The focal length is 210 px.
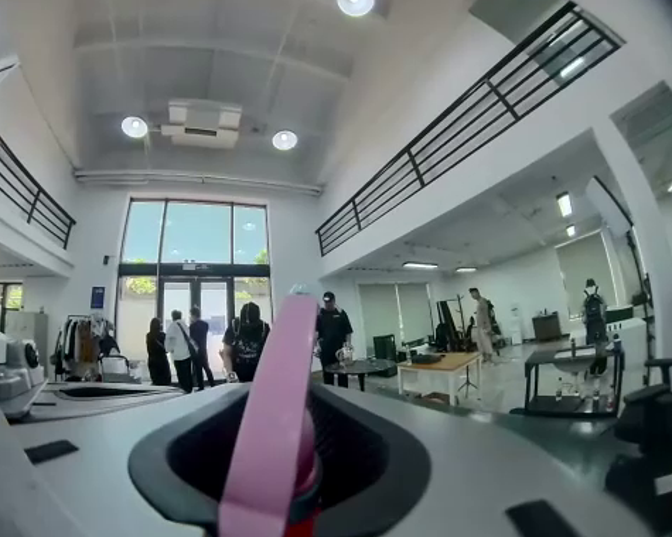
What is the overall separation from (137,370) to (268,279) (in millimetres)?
2999

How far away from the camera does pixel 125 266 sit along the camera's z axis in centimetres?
280.9

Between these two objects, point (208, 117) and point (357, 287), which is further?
point (357, 287)

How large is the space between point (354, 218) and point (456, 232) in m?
1.715

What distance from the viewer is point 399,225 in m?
2.845

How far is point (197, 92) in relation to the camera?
2593 mm

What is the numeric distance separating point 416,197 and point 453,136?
0.837m

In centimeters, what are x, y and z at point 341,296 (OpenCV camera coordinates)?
(13.7, 62.3, 485.2)

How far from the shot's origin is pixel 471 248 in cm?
423.8

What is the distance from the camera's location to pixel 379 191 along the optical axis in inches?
132.43

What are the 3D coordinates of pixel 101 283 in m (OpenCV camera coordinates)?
(-4.110, 0.215, 2.370)

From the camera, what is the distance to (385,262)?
4.695 m

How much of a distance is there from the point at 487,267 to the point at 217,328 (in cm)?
683.0

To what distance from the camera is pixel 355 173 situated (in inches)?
152.47

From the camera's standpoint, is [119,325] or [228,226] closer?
[119,325]

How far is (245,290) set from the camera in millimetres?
4002

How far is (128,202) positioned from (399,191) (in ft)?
16.598

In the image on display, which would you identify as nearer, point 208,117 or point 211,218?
point 208,117

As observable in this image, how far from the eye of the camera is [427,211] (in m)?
2.473

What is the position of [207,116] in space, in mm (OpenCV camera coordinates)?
(-1941, -2534, 2642)

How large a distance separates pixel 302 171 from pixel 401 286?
4017 millimetres
